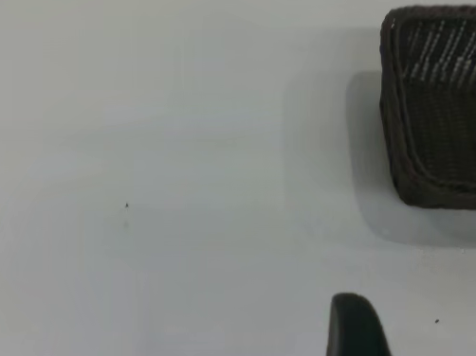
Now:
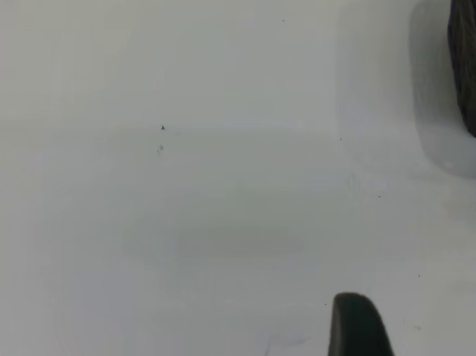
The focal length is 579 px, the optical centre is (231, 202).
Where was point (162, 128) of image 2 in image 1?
[125, 206]
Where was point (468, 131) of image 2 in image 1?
[400, 198]
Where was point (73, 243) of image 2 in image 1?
[45, 324]
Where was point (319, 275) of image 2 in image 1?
[274, 341]
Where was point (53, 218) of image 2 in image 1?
[25, 300]
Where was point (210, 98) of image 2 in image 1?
[168, 175]
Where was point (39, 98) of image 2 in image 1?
[5, 181]
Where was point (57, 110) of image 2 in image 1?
[23, 192]
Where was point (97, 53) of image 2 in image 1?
[59, 134]
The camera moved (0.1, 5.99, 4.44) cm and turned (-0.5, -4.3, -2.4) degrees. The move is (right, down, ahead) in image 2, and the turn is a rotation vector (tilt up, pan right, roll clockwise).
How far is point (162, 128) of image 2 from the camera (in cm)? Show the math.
In image 1: (125, 206)
Lens distortion: small
Corrected for the turn = (125, 206) rotated by (0.5, 4.3, 2.4) degrees = (169, 197)
Shift in y = 197 - 128 = 69 px
Pixels from centre = 197 - 202 = -5 px
Depth = (focal length · move down - pixels from centre · move ahead) / shift = (579 · 5.99 - (-5) · 4.44) / 69 = (3468.21 - (-22.2)) / 69 = 3490.41 / 69 = 50.6 cm
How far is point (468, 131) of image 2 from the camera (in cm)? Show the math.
In image 1: (400, 198)
Lens distortion: small
Corrected for the turn = (400, 198) rotated by (0.5, 4.3, 2.4) degrees = (448, 201)
Shift in y = 201 - 131 = 70 px
Pixels from centre = 201 - 202 = -1 px
Depth = (focal length · move down - pixels from centre · move ahead) / shift = (579 · 5.99 - (-1) · 4.44) / 70 = (3468.21 - (-4.44)) / 70 = 3472.65 / 70 = 49.6 cm
